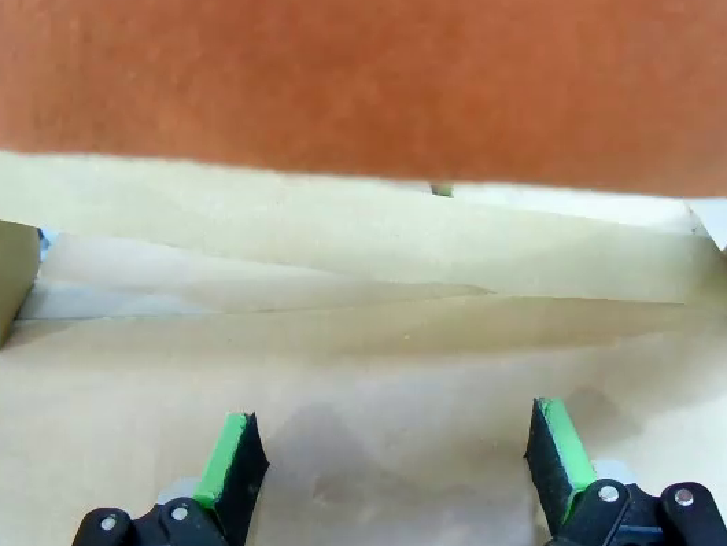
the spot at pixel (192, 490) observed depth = 10.1 centimetres.
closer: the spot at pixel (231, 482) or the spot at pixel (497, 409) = The spot at pixel (231, 482).
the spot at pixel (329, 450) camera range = 15.8 centimetres.
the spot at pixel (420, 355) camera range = 18.1 centimetres.
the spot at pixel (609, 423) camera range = 15.6 centimetres.
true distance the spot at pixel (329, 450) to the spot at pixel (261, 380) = 3.8 centimetres.
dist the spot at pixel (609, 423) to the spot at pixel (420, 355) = 7.4 centimetres.
